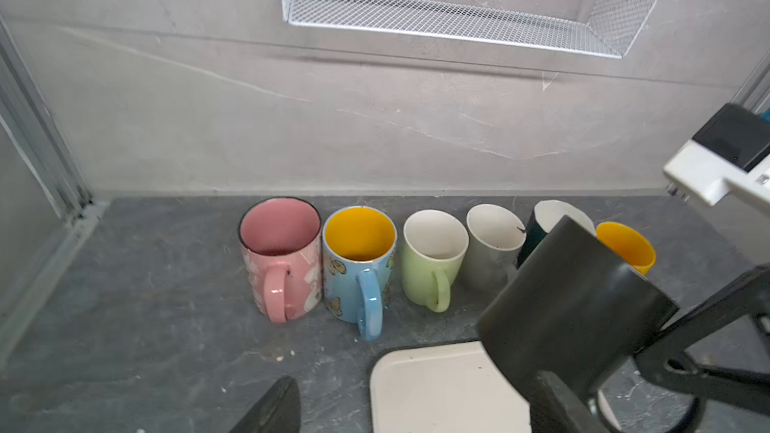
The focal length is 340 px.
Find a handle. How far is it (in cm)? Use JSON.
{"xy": [370, 323], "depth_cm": 35.6}
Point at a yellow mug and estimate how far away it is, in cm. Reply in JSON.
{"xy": [629, 245], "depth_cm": 50.1}
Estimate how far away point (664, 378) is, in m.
0.188
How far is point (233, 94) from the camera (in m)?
0.503
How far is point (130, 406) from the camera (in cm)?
33.6
